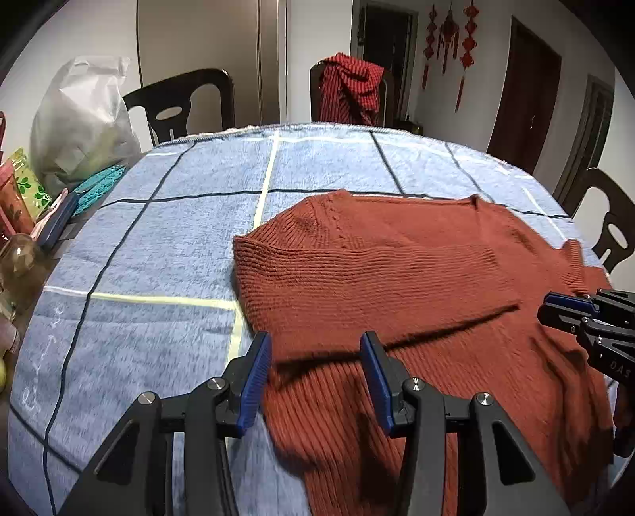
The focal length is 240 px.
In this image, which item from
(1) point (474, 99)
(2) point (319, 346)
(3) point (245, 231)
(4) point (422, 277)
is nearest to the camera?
(2) point (319, 346)

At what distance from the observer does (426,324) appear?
149 mm

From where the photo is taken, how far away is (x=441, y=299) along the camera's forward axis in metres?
0.165

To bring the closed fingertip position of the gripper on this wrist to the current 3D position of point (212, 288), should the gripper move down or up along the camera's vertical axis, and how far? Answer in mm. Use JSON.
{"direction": "up", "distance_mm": 23}

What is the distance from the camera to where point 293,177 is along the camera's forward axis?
290 millimetres

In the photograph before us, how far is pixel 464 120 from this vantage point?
178.6 centimetres

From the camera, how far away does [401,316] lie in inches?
6.07

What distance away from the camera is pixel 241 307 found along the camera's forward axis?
16.5 centimetres

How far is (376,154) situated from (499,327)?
300mm

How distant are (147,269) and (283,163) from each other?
22.6 cm

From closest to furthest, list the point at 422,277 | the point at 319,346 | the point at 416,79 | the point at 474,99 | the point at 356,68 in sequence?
the point at 319,346 → the point at 422,277 → the point at 356,68 → the point at 474,99 → the point at 416,79

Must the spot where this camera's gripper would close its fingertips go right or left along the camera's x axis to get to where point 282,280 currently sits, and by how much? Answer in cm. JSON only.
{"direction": "left", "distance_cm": 2.2}

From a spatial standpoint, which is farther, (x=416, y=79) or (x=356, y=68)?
(x=416, y=79)

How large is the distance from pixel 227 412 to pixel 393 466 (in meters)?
0.086

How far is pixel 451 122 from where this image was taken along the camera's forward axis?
1.995m

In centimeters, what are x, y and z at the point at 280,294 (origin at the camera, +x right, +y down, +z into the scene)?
(-2.2, 1.4, 15.9)

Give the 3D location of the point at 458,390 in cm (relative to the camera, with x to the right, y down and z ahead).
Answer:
(8.7, 7.1, 11.7)

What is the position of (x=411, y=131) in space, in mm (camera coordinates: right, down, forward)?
(1287, -1872, 2660)

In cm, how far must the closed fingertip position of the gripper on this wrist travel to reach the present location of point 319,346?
0.8

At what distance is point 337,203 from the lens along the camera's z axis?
240 mm

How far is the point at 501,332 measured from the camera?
14.7 cm

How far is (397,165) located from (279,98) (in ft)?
2.557

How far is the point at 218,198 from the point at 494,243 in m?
0.320

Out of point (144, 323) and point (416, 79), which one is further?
point (416, 79)

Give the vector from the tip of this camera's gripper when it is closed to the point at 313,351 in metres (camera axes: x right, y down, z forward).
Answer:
(0.000, 0.009, 0.001)

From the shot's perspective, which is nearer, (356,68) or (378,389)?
(378,389)

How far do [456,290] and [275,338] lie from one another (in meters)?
0.144
